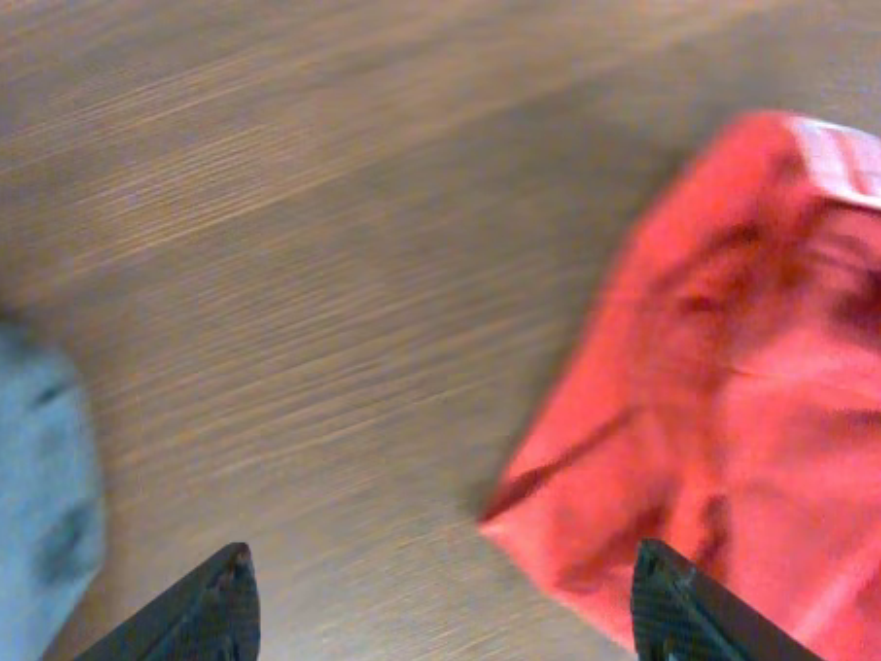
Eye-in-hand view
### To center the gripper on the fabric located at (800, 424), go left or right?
Right!

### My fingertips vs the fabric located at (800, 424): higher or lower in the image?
Lower.

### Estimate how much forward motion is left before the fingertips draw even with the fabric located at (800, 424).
116 mm forward.

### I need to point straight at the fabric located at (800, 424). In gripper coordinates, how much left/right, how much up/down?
124 mm right; 48 mm down.

